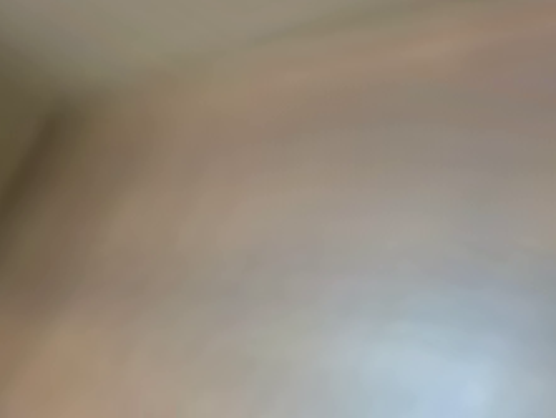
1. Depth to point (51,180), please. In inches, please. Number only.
36.6
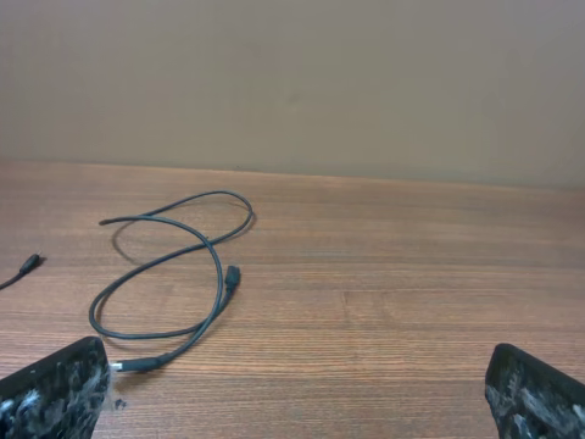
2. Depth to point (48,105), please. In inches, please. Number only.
22.5
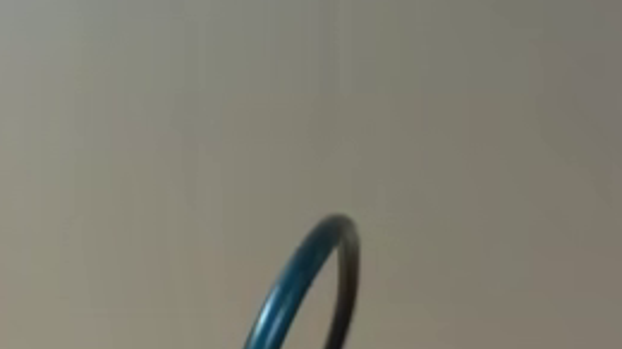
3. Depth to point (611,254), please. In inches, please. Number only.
15.7
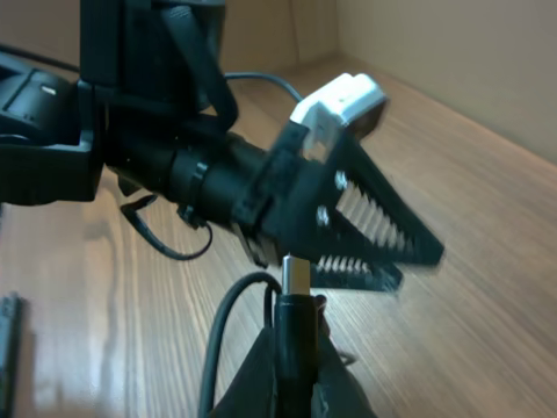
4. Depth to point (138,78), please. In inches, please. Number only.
7.9
